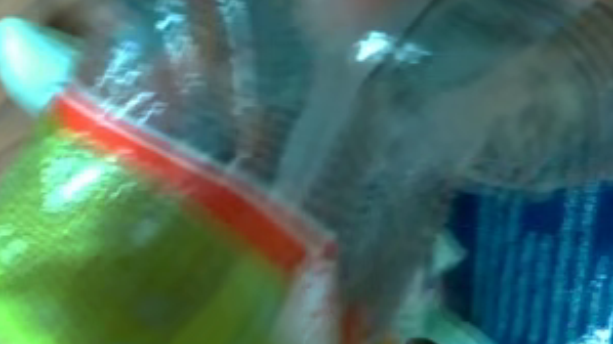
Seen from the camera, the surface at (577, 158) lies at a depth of 13.8cm.
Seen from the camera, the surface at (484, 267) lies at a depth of 16.4cm.
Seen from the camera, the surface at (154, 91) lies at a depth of 11.4cm.
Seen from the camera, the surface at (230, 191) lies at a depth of 11.2cm.
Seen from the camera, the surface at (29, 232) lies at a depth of 11.5cm.
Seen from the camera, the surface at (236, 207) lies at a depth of 11.2cm.
